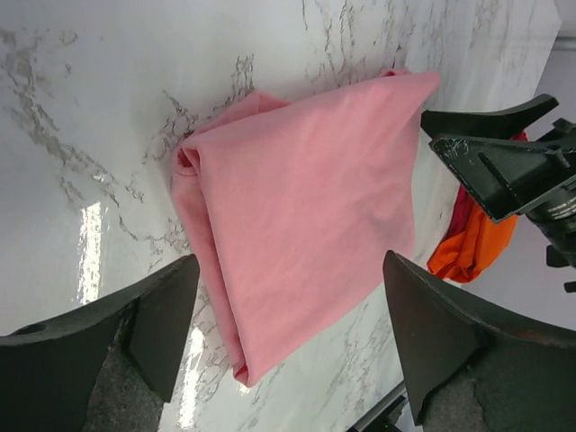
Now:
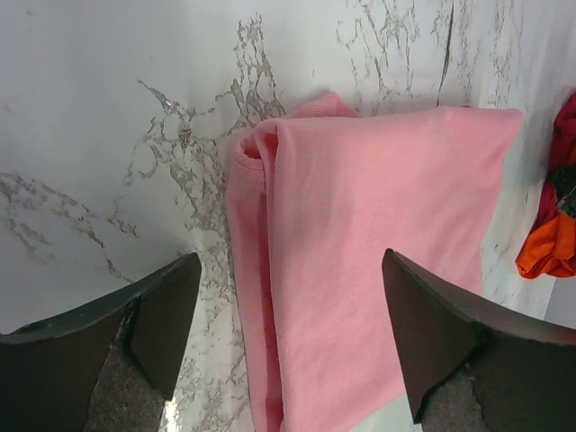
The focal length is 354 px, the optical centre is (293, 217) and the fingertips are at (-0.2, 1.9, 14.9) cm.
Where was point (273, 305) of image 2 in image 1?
[221, 270]
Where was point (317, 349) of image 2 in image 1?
[262, 298]
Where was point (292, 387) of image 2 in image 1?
[244, 327]
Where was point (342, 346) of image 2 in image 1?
[284, 291]
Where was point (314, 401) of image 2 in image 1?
[265, 334]
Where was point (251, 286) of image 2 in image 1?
[205, 256]
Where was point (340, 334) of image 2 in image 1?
[282, 283]
